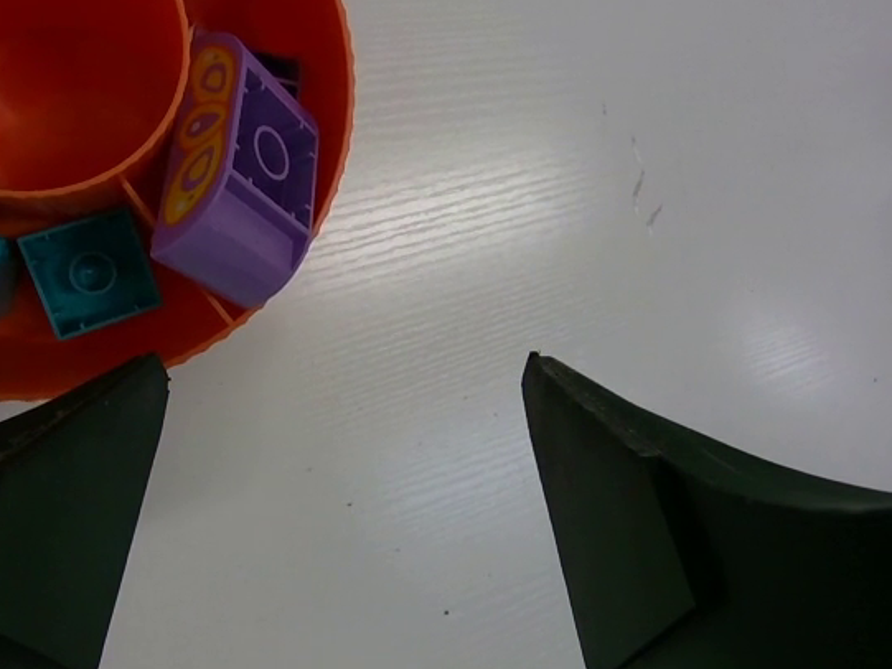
- Turn the picture a quarter turn counterclockwise: would the purple brick @ 234,228 be above or below the blue lego @ 88,264?
- Above
- Does a tool sliding straight from the blue lego @ 88,264 to the purple brick @ 234,228 move toward the image's right edge?
- Yes
